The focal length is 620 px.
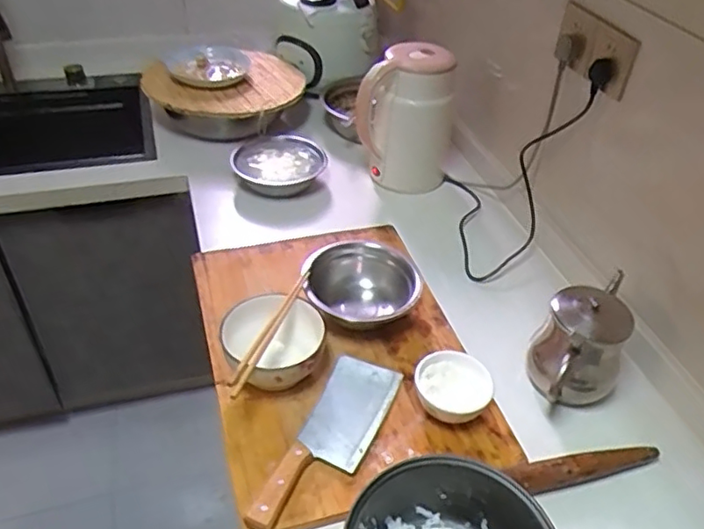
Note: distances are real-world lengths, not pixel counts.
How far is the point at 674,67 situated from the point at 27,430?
5.640 feet

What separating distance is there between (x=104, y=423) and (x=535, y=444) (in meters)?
1.28

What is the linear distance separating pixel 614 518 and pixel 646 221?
0.53 meters

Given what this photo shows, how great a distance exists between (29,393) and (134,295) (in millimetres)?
430

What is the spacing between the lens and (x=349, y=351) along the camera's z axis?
87.2 centimetres

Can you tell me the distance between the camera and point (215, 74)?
1360 mm

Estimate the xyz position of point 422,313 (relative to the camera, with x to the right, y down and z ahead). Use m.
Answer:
(0.106, 0.073, 0.927)

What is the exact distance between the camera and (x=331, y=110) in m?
1.31

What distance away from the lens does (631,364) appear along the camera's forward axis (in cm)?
86.3

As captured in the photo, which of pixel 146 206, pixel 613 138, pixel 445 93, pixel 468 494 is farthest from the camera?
pixel 146 206

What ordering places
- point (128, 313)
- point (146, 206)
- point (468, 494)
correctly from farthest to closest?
point (128, 313)
point (146, 206)
point (468, 494)

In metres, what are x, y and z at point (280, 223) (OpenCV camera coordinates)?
(-0.140, -0.080, 1.211)

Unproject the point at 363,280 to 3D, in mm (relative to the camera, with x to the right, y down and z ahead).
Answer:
(18, 25, 955)

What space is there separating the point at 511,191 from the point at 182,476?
1098 millimetres

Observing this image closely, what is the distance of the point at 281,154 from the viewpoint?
47.96 inches

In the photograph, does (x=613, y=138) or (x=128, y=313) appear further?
(x=128, y=313)

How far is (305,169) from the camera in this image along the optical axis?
1.19m

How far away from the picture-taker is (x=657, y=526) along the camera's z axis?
75.7cm

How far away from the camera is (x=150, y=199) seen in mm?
1250

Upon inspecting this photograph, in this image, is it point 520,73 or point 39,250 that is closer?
point 39,250

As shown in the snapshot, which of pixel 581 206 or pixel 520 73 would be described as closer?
pixel 581 206

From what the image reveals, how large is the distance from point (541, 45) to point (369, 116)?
0.56 meters

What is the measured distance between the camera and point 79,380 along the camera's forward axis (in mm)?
1546
